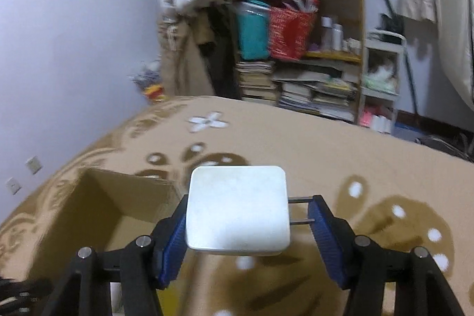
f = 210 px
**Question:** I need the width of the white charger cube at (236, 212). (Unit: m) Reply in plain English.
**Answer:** Maybe 0.049 metres.

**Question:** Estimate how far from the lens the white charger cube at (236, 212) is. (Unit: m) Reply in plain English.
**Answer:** Maybe 0.098 metres.

